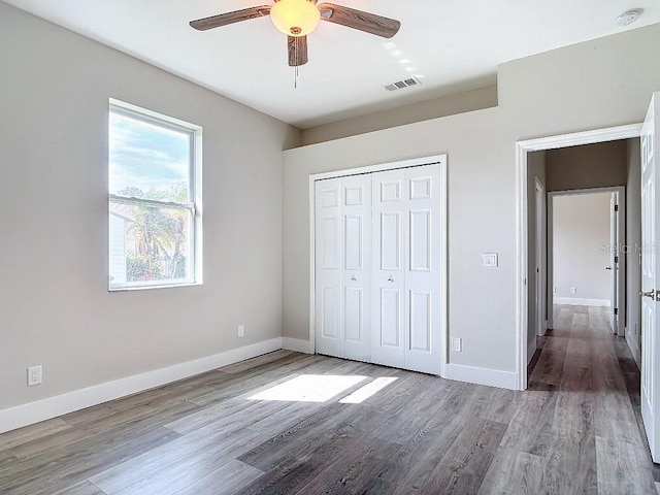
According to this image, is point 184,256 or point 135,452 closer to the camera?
point 135,452

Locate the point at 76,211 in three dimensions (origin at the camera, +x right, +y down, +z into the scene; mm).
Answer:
(-1884, -265, 2904)

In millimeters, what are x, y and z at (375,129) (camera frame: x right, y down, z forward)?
(539, -1387, 4582)

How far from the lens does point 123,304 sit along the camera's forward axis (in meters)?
3.19

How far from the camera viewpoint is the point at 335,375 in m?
3.74

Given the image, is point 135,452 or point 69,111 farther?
point 69,111

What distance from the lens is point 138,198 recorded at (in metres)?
3.36

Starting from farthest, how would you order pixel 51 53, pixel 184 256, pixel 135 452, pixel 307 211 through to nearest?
pixel 307 211 > pixel 184 256 > pixel 51 53 > pixel 135 452

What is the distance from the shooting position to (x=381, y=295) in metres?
4.06

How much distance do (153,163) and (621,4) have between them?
3.71 metres

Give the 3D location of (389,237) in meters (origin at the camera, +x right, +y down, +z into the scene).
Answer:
(0.61, -0.10, 3.98)

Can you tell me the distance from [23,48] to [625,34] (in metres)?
4.28

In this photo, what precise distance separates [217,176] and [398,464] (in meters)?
3.06

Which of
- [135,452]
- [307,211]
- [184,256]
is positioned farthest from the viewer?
[307,211]

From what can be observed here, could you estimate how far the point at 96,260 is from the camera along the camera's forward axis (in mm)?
3010

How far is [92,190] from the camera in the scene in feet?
9.83

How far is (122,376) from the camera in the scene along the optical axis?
3.19 meters

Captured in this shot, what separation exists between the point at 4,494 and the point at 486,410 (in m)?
2.93

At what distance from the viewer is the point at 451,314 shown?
3613 millimetres

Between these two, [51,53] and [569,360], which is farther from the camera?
[569,360]

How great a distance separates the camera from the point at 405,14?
268 centimetres

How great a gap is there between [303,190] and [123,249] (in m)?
2.11

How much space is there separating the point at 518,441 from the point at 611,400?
4.03 feet
